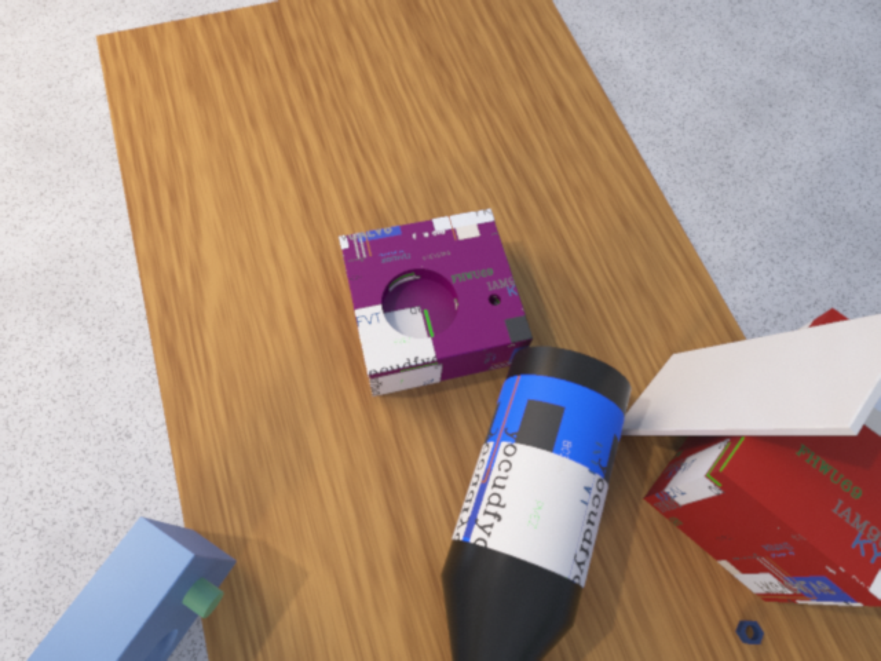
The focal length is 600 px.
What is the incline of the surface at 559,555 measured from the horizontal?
23 deg
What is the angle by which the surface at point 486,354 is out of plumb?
1 deg
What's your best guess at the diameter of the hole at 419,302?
0.04 m
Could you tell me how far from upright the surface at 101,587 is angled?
90 deg
